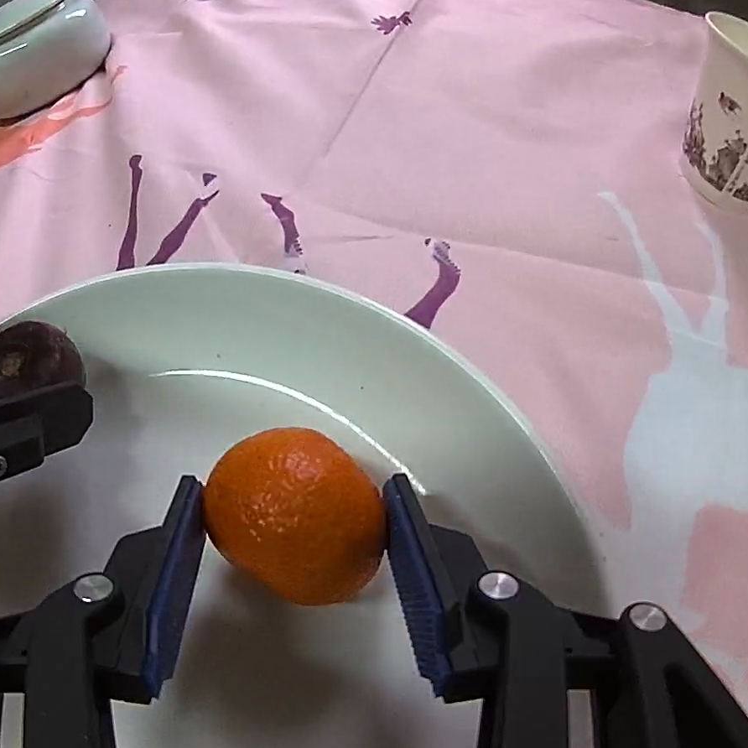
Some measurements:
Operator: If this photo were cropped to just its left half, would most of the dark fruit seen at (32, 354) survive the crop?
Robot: yes
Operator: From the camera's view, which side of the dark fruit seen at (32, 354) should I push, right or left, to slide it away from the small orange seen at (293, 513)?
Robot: right
